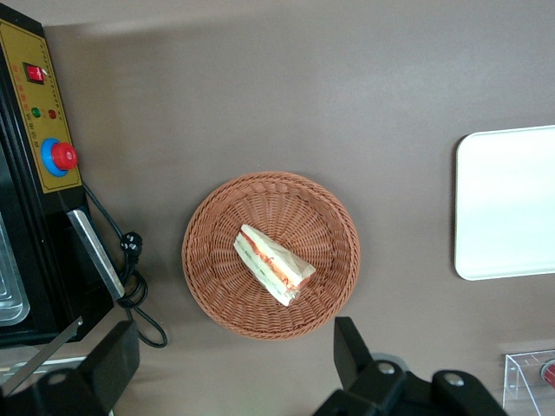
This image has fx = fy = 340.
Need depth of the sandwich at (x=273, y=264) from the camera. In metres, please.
0.513 m
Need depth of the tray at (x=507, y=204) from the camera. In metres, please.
0.588 m
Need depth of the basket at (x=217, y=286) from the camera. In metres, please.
0.599 m
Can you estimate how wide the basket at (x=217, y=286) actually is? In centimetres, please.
29.2 cm
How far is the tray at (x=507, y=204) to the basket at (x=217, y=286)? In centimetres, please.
53.3 cm
